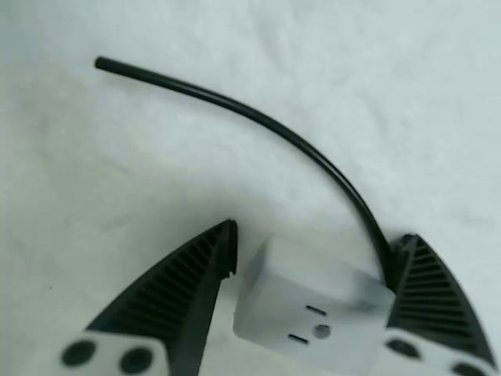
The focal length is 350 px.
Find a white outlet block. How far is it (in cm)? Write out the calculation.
Location: (298, 289)
Edges: (295, 358), (332, 256)
Size in the image = √((332 − 295)² + (358 − 256)²) = 109 px
Actual size ≈ 3.5 cm
Depth = focal length × actual size / size in the image = 350 × 3.5 / 109 = 11.2 cm
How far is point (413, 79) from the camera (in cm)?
10.2
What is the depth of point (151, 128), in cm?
11.2
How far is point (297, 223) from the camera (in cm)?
12.1
